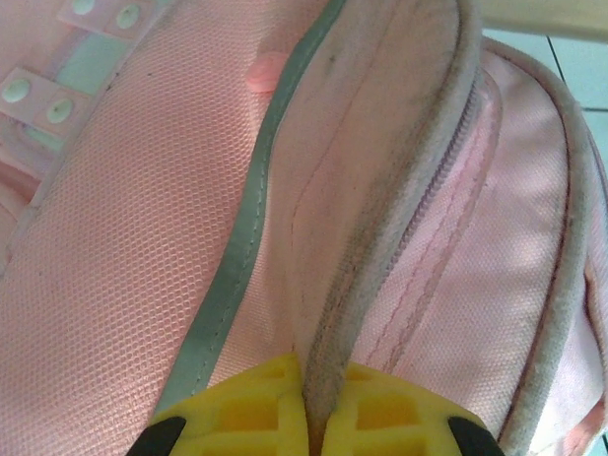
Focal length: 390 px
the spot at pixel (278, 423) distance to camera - 2.5 in
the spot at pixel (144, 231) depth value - 5.0 in
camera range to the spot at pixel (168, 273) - 5.0 in
